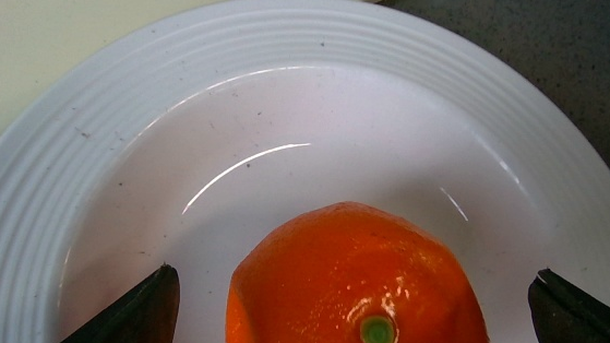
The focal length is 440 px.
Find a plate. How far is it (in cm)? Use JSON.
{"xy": [236, 117], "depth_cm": 15.2}
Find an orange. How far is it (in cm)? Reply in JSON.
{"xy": [357, 339], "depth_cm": 8.7}
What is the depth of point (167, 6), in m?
0.190
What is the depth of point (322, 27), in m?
0.159
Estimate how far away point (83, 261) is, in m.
0.121
